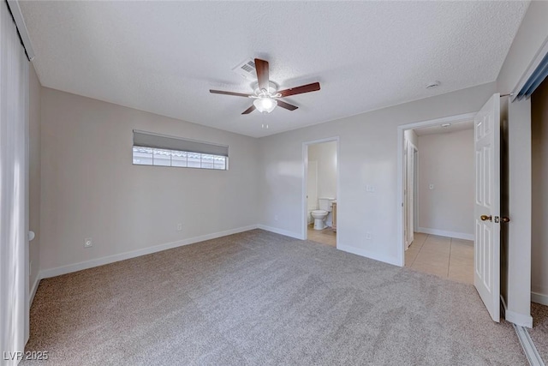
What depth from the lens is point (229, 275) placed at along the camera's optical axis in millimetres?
2701

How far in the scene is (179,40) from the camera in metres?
1.71

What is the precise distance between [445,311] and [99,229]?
4414mm

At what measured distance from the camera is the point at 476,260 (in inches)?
91.8

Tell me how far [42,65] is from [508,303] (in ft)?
16.8

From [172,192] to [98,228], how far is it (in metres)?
1.17

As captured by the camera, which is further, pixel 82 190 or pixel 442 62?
pixel 82 190

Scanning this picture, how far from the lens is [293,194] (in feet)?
15.0

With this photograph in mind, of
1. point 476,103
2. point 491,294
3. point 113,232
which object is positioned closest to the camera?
point 491,294

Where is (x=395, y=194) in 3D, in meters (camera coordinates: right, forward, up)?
(1.87, 3.12, -0.17)

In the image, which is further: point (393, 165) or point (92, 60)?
point (393, 165)

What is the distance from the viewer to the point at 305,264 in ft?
10.1

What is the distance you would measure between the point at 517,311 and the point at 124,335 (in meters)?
3.37

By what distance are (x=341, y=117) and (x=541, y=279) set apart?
3.12 metres

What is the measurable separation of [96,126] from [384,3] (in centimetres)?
374

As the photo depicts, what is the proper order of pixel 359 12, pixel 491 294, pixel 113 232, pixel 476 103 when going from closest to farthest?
pixel 359 12, pixel 491 294, pixel 476 103, pixel 113 232

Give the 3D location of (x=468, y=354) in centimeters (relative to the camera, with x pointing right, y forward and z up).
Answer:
(143, 148, -126)

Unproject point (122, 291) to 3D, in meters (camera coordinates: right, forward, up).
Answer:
(-1.73, 2.31, -1.24)

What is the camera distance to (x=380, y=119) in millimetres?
3271

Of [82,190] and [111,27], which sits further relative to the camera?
[82,190]

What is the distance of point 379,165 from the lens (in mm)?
3287

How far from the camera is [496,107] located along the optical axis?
1.80 metres

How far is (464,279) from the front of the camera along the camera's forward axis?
259cm
